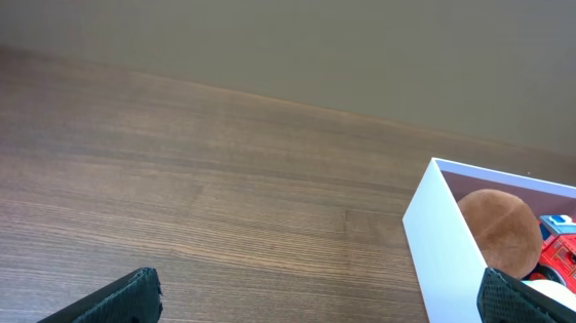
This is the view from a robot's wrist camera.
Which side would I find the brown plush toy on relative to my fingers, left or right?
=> Right.
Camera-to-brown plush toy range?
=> About 31.6cm.
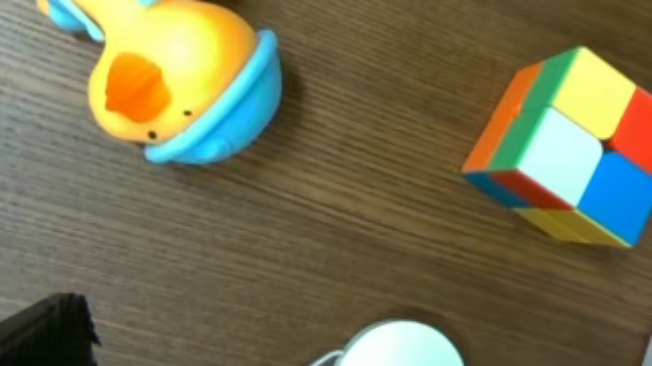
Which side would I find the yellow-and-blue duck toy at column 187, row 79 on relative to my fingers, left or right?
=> Left.
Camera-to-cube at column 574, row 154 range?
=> About 21.5cm.
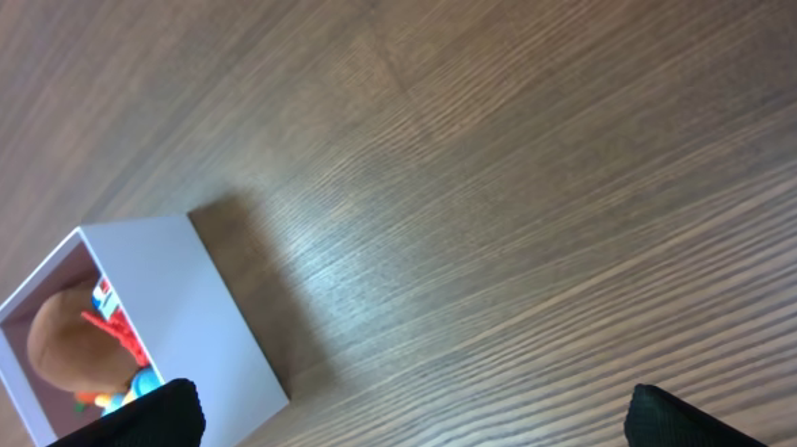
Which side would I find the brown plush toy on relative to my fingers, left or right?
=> Left.
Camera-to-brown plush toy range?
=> About 35.4cm.
